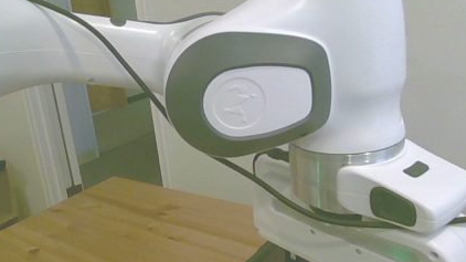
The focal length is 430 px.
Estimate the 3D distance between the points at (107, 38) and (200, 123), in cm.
14.5
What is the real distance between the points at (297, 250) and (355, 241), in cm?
6.9
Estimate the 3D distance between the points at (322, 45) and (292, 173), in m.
0.11
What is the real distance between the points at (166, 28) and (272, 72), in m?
0.15
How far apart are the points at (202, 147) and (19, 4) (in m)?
0.18
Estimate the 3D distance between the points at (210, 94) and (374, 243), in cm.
17.7
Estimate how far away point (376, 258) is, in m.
0.33
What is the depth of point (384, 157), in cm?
30.2
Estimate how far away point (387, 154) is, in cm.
30.2
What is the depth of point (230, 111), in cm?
27.6
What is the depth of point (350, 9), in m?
0.27
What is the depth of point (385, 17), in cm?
27.8
